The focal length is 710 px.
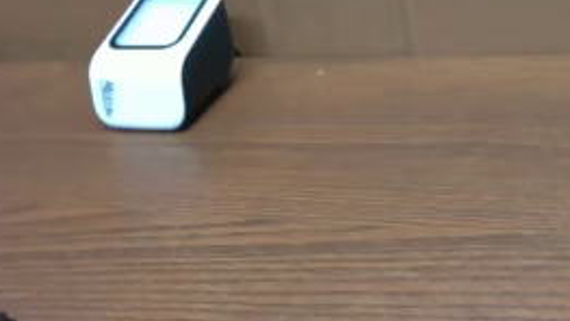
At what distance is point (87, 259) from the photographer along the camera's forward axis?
0.466 m

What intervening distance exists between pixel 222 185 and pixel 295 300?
5.56 inches

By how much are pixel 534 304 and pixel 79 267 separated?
272mm

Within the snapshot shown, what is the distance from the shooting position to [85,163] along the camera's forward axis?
1.906 feet

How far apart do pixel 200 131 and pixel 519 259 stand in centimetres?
30.0

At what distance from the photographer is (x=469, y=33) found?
61.6cm

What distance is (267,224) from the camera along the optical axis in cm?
45.8

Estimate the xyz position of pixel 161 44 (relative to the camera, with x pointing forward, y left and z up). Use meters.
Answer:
(0.588, 0.099, 0.096)

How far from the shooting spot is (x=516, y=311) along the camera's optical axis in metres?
0.348

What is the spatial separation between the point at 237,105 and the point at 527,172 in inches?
10.65

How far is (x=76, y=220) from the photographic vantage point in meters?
0.507

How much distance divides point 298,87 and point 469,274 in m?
0.295

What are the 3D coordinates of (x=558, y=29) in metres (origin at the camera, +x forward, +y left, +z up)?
(0.582, -0.239, 0.114)

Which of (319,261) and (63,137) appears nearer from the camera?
(319,261)

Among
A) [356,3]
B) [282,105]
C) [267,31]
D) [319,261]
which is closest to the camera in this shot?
[319,261]

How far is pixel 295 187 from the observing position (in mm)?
487

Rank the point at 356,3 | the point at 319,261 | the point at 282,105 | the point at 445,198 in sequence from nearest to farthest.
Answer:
1. the point at 319,261
2. the point at 445,198
3. the point at 282,105
4. the point at 356,3

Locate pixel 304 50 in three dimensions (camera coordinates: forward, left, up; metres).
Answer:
(0.693, -0.021, 0.109)

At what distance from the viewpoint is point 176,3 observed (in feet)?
2.046

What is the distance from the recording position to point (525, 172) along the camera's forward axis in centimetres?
44.7

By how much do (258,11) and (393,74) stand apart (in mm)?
158

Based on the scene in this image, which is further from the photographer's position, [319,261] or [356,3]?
[356,3]
